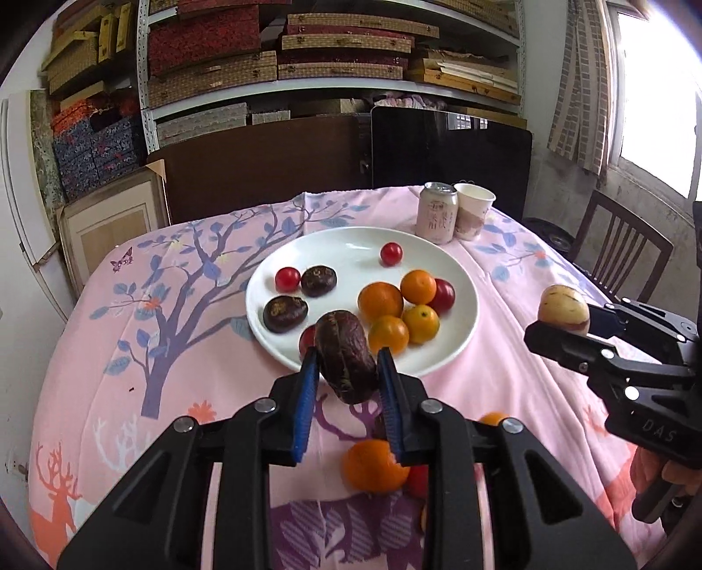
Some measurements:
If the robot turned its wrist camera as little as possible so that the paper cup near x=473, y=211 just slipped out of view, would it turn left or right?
Left

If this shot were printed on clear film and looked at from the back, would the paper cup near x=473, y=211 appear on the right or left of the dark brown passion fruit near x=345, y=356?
Left

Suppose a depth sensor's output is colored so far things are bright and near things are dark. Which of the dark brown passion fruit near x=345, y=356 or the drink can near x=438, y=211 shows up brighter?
The drink can

